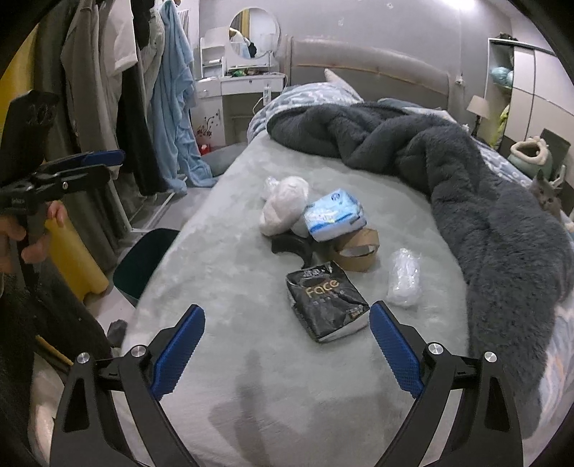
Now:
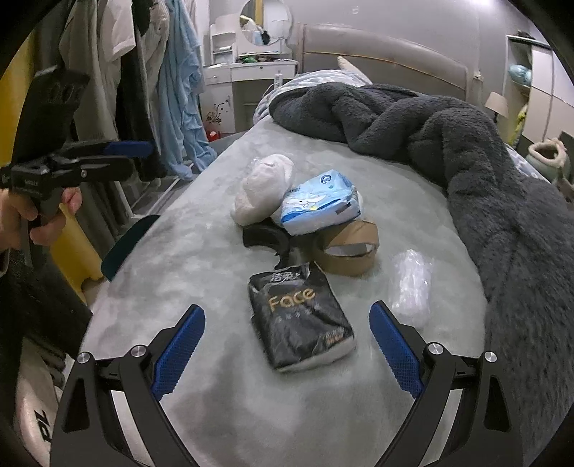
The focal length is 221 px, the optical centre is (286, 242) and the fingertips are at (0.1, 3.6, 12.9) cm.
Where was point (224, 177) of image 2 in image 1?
[240, 194]
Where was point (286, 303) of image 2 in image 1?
[319, 291]
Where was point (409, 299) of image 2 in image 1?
[405, 283]
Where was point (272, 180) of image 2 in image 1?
[296, 199]
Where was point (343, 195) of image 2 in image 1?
[353, 210]
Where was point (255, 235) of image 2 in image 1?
[282, 244]
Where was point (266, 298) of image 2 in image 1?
[303, 289]
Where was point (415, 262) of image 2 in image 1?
[407, 257]
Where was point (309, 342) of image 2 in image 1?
[340, 316]
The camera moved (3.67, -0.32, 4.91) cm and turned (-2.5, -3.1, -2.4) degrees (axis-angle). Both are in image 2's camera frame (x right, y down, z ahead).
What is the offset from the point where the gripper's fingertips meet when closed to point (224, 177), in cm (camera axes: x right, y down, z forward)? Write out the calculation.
Same point in image 1: (240, 194)
Lens distortion: too large to triangulate
Estimated depth ≈ 30.8 cm
Right of the camera ≈ -9.2 cm
Down from the camera ≈ -9.5 cm
From the fingertips = (right, down, depth) - fingertips = (-9.2, -9.5, 30.8) - (0.1, 3.6, 12.9) = (-9.3, -13.1, 17.9) cm
Between the fingers? no
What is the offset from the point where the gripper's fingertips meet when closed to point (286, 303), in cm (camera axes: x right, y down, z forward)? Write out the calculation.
Same point in image 1: (319, 291)
Lens distortion: small
With the camera's turn undone = (319, 291) rotated by (2.5, 3.1, 2.4) degrees = (329, 283)
Shift in x = 329 - 286 = 43 px
Pixels from centre = 329 - 286 = 43 px
Depth = (focal length × move right - pixels from centre × move ahead) / shift = (221 × 3.67 - 43 × 4.91) / 43 = (811.07 - 211.13) / 43 = 599.94 / 43 = 14.0 cm
Right of the camera = (x - centre x) × depth / focal length = (286 - 286) × 14.0 / 221 = 0.0 cm
Down from the camera = (y - centre y) × depth / focal length = (303 - 242) × 14.0 / 221 = 3.9 cm
From the fingertips = (right, down, depth) - fingertips = (0.0, 3.9, 14.0) - (0.1, 3.6, 12.9) = (-0.1, 0.3, 1.1) cm
Between the fingers? maybe
